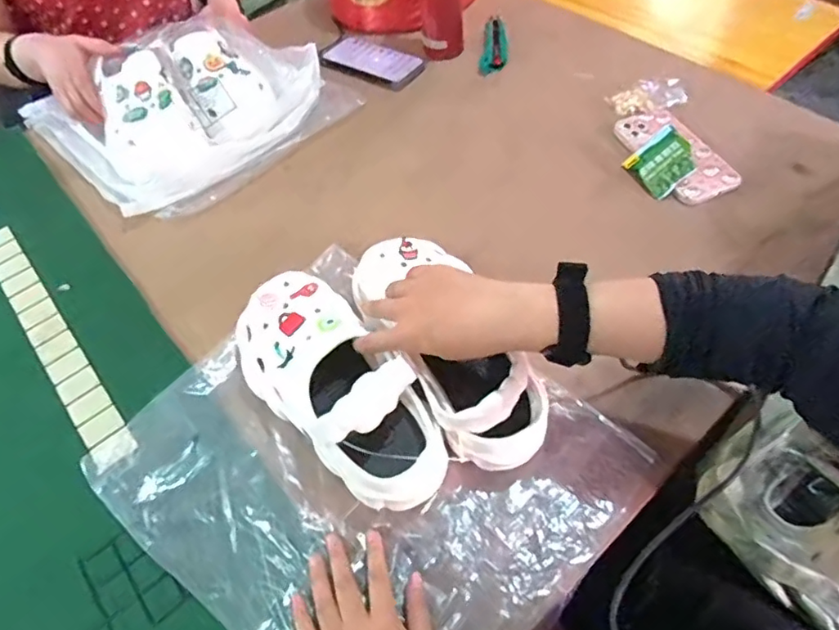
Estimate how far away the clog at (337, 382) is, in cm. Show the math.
Edges: (250, 296), (438, 489)
True span parallel to the image plane ≈ 24.7 cm
Span in pixels = √((438 - 250)² + (489 - 296)²) = 269 px
Focal length ≈ 570 px
Depth = focal length · true span / span in pixels = 570 · 24.7 / 269 = 52.3 cm
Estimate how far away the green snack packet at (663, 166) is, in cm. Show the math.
Edges: (640, 184), (687, 140)
True span parallel to the image plane ≈ 7.9 cm
Span in pixels = √((687 - 640)² + (184 - 140)²) = 64 px
Depth = focal length · true span / span in pixels = 570 · 7.9 / 64 = 70.4 cm
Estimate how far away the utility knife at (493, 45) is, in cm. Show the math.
Edges: (497, 15), (486, 75)
True span parallel to the image plane ≈ 9.4 cm
Span in pixels = √((497 - 486)² + (75 - 15)²) = 61 px
Depth = focal length · true span / span in pixels = 570 · 9.4 / 61 = 87.8 cm
